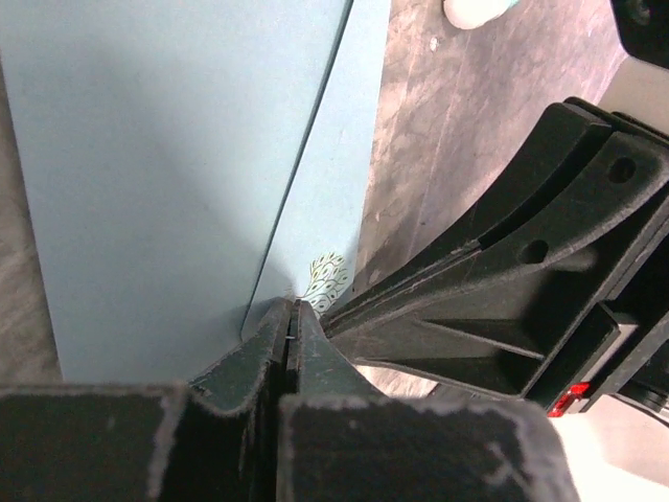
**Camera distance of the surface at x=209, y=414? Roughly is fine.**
39 mm

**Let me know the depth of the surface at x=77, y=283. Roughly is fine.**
94 mm

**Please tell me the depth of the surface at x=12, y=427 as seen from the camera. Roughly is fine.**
31 mm

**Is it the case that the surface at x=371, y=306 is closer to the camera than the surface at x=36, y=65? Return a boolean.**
false

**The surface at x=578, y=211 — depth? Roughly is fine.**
140 mm

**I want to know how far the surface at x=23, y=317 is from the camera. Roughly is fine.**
88 mm

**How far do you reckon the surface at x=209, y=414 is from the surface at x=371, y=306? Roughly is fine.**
126 mm

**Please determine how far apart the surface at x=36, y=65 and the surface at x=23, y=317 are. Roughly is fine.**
49 mm

